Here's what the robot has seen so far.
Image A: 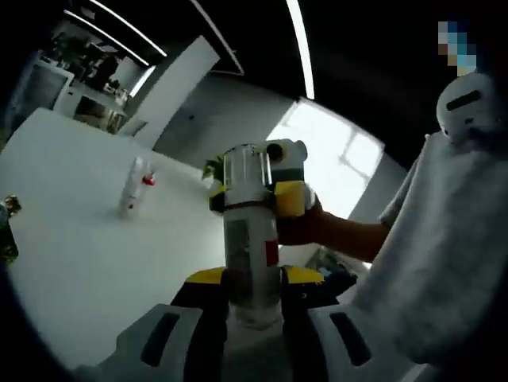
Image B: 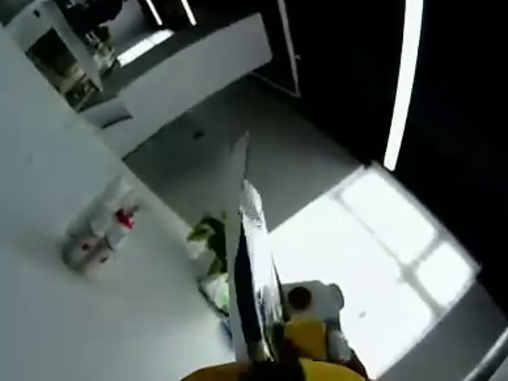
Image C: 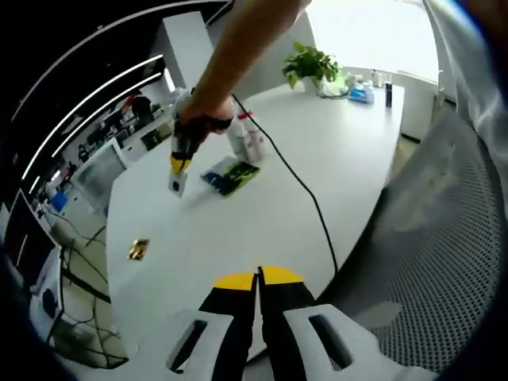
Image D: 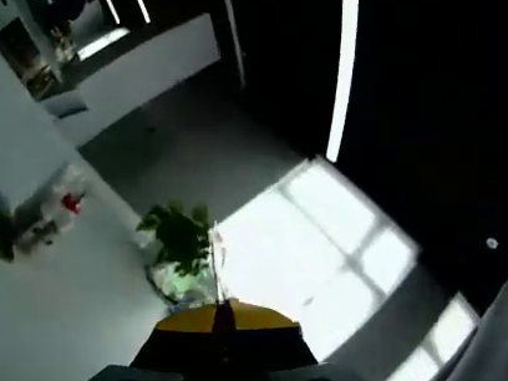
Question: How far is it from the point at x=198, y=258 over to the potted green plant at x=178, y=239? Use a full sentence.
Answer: From the point at x=198, y=258 to the potted green plant at x=178, y=239 it is 126 mm.

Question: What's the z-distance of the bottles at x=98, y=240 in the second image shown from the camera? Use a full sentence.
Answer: The distance from the camera to the bottles at x=98, y=240 in the second image shown is 407 mm.

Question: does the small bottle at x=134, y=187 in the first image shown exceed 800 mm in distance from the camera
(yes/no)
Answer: no

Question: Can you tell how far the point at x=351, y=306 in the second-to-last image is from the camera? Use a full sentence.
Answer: From where the picture was taken, the point at x=351, y=306 in the second-to-last image is about 154 mm away.

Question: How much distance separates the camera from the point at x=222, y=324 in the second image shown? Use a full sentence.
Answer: Along the camera's viewing axis, the point at x=222, y=324 in the second image shown is 964 mm out.

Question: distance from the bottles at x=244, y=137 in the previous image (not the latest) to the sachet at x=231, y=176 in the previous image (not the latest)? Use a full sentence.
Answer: The distance from the bottles at x=244, y=137 in the previous image (not the latest) to the sachet at x=231, y=176 in the previous image (not the latest) is 107 mm.

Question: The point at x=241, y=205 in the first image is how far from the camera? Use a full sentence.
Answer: In camera coordinates, the point at x=241, y=205 in the first image has a depth of 102 mm.

